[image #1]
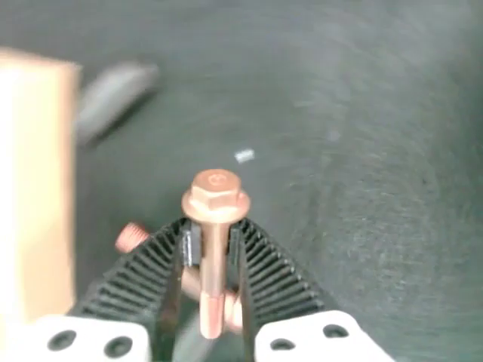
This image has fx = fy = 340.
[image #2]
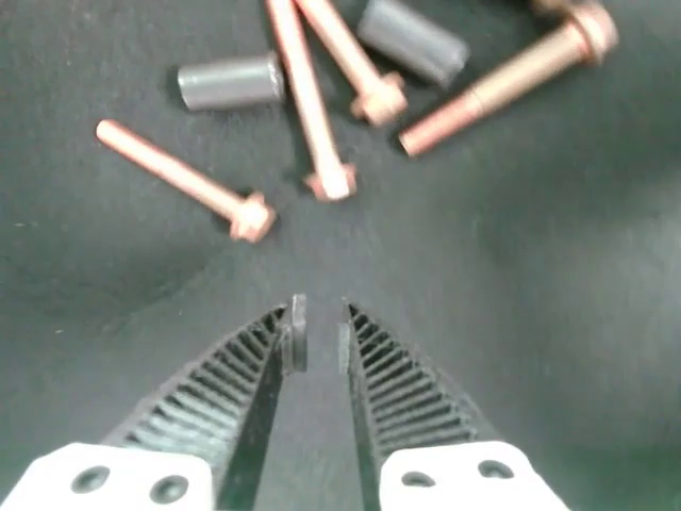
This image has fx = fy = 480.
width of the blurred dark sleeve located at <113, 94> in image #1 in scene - 2 centimetres
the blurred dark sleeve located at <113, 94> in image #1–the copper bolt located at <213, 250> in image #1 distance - 8 centimetres
